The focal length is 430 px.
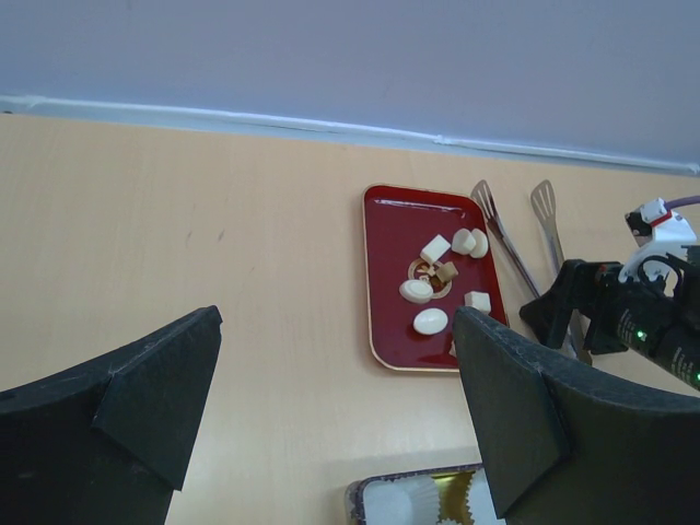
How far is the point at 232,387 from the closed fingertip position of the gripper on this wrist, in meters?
0.290

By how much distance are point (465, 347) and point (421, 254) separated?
15.02 inches

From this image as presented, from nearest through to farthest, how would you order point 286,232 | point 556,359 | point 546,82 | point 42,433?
point 42,433 → point 556,359 → point 286,232 → point 546,82

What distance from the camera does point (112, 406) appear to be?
0.277 feet

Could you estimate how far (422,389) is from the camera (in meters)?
0.446

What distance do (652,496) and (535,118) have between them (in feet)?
2.228

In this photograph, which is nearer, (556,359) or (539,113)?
(556,359)

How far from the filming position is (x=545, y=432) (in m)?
0.081

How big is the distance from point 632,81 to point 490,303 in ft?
1.267

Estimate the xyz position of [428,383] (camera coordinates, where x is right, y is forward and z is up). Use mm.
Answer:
(79, 451, -121)

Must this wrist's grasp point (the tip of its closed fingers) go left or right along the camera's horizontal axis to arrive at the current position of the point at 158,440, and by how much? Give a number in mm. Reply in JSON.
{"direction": "left", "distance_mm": 42}

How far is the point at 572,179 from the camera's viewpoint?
670 millimetres

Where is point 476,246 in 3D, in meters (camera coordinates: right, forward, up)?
(0.153, 0.529, 0.027)

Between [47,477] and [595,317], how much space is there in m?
0.460

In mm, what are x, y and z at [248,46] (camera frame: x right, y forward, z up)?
(-121, 493, 258)

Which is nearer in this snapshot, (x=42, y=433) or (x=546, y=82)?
(x=42, y=433)

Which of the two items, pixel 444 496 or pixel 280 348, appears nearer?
pixel 444 496

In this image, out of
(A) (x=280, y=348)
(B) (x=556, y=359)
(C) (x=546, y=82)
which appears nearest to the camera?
(B) (x=556, y=359)

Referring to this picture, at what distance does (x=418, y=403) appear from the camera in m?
0.439

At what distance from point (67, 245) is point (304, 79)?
333 millimetres

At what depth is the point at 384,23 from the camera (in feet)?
1.583

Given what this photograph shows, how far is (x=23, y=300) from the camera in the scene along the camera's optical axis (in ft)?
1.287

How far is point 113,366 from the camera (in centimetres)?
9.2

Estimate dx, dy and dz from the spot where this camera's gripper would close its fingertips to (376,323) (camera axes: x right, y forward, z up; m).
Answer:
(0.032, 0.318, -0.043)

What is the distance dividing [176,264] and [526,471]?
42.1 cm

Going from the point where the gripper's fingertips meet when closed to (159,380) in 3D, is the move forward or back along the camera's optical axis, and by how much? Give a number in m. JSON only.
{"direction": "back", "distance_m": 0.046}

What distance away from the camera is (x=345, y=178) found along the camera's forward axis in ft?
1.828
